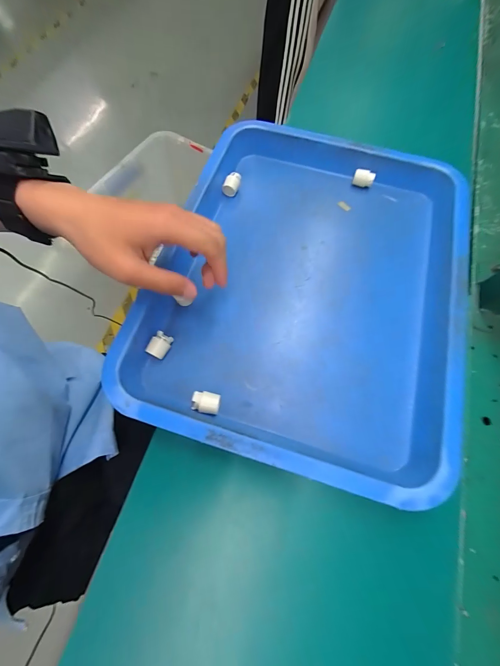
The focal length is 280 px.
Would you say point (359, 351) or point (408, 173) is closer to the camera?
point (359, 351)

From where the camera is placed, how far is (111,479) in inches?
15.64

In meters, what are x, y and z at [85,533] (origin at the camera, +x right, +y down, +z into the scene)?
(-0.228, 0.278, 0.388)

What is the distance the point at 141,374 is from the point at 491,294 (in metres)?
0.411

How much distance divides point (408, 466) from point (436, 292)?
20.2 cm

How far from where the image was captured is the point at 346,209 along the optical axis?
1.281ft

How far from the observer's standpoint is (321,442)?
281 mm

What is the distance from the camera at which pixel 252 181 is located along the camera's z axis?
16.20 inches

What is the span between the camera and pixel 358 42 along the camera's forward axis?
2.667ft

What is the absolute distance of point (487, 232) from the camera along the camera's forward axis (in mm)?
386

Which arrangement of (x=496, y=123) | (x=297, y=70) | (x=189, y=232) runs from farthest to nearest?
(x=297, y=70)
(x=496, y=123)
(x=189, y=232)

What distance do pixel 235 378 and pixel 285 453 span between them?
0.094 metres

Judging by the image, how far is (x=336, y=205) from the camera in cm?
39.5

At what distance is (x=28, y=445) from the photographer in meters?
0.260

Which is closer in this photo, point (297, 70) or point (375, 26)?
point (375, 26)

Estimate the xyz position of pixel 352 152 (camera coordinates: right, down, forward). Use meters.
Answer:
(0.145, -0.255, 0.396)

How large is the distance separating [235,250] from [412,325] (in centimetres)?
23.5

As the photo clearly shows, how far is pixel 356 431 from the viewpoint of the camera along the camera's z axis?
0.943ft

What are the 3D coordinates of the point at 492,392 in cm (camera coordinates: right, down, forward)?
(26.6, 6.5, 30.8)

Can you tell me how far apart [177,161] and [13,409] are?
1035 millimetres

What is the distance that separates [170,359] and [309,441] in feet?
0.562

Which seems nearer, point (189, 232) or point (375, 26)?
point (189, 232)

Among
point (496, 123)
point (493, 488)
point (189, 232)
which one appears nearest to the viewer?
point (189, 232)
